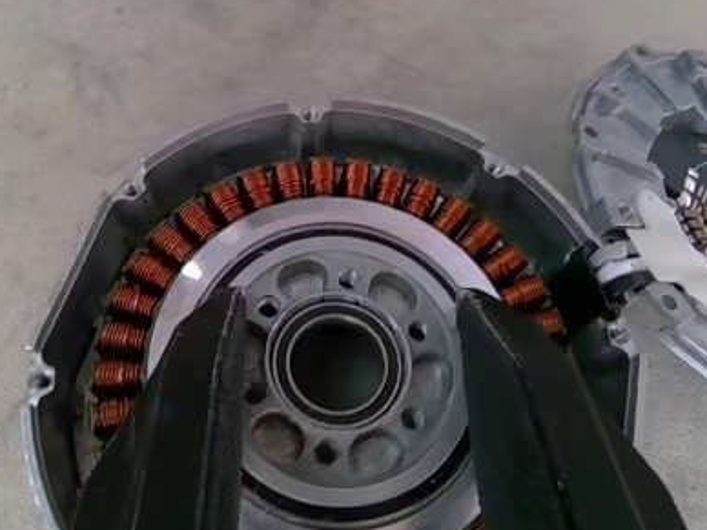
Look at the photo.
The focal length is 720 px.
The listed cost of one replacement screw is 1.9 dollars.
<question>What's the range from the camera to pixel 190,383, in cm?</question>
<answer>7.6</answer>
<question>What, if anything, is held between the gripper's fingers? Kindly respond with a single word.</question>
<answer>Nothing</answer>
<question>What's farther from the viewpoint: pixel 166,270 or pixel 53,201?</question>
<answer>pixel 53,201</answer>
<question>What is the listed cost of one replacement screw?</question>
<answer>The listed cost of one replacement screw is 1.9 dollars.</answer>
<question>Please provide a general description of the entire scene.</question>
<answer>The photo shows an open, round metal housing with a ring of copper coils around a grey central hub, resting on a pale surface. Two dark gripper fingers extend into view from the bottom edge. Part of another grey metal component is visible at the right.</answer>
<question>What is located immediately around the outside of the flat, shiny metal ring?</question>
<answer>Copper wire coils</answer>
